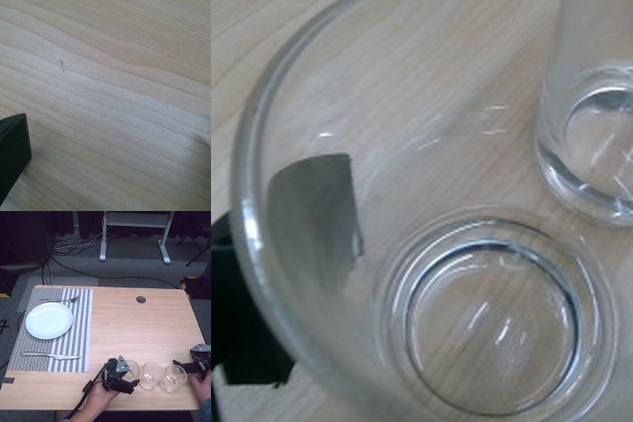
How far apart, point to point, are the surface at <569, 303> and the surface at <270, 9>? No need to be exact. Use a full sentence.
The distance from the surface at <569, 303> to the surface at <270, 9> is 7 inches.
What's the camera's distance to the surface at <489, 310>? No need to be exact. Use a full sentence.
The surface at <489, 310> is at a depth of 5 inches.
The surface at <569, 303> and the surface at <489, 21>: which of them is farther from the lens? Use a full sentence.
Of the two, the surface at <569, 303> and the surface at <489, 21>, the farther is the surface at <489, 21>.
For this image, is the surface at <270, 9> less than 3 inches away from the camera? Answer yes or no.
no
